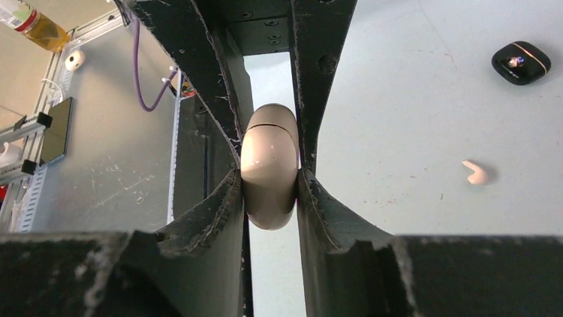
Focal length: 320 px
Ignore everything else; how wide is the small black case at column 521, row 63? ~51 mm
